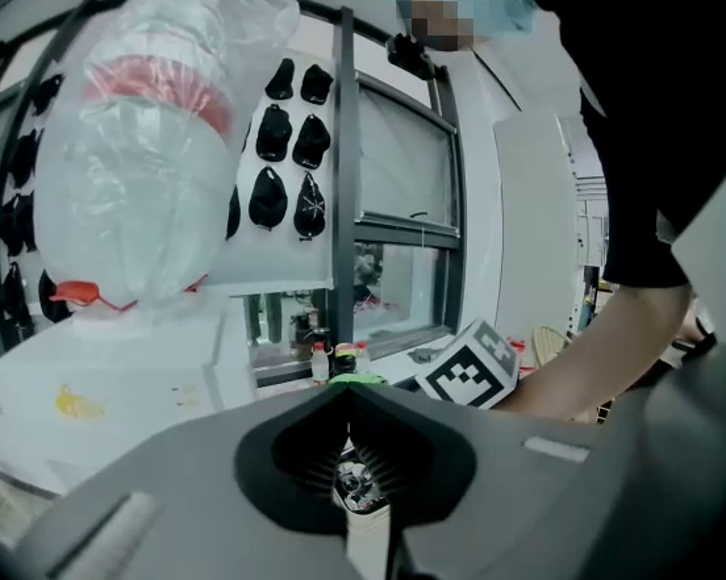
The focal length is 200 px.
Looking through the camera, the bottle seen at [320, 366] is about 69.9 cm away.
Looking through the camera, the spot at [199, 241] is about 16.7 cm away.
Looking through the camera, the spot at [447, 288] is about 135.6 cm away.
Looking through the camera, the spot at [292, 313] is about 90.8 cm away.
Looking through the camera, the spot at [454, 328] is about 133.0 cm away.
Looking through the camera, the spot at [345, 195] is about 75.9 cm away.
